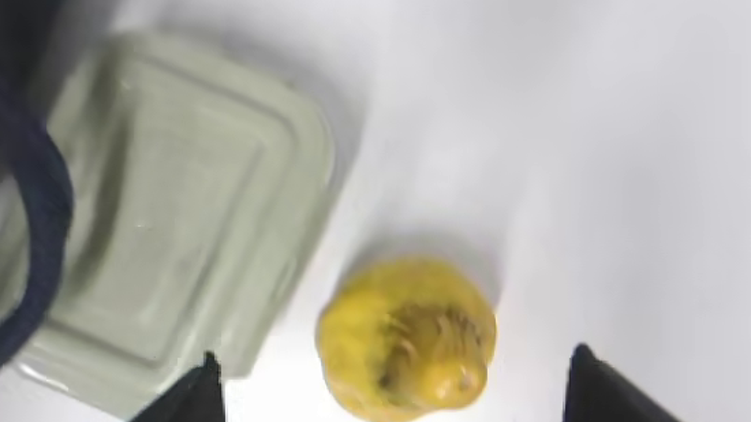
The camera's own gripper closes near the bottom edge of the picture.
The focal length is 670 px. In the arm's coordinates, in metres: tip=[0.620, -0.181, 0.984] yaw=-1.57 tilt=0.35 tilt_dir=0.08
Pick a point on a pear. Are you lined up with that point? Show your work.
Pear: at (408, 340)
Spot straight below the gripper: (397, 303)
Gap right in the picture ≈ 0.004 m
Gap up in the picture ≈ -0.013 m
Picture right, in the arm's axes = (cos(yaw), sin(yaw)) = (cos(-1.57), sin(-1.57)) = (0.001, -1.000)
Picture up, in the arm's axes = (-sin(yaw), cos(yaw)) = (1.000, 0.001)
Move = gap right * picture right + gap up * picture up = 0.004 * (0.001, -1.000) + (-0.013) * (1.000, 0.001) = (-0.013, -0.004) m
Target = tip + move = (0.620, -0.181) + (-0.013, -0.004) = (0.607, -0.185) m
Length of the move = sqrt((-0.013)^2 + (-0.004)^2) = 0.014 m
Lined up (within 0.02 m)? 0.014 < 0.02, so yes
